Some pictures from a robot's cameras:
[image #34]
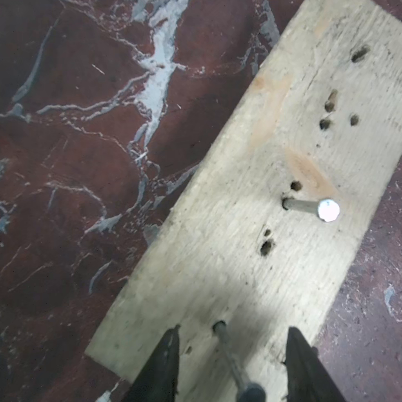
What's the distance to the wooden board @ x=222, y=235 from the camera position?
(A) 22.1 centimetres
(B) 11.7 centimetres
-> (B) 11.7 centimetres
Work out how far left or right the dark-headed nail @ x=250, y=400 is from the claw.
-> right: 0.4 centimetres
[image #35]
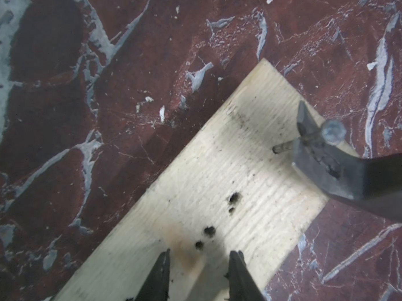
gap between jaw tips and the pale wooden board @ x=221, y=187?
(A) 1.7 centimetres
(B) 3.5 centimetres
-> (B) 3.5 centimetres
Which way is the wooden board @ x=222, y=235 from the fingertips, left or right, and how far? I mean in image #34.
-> left: 0.4 centimetres
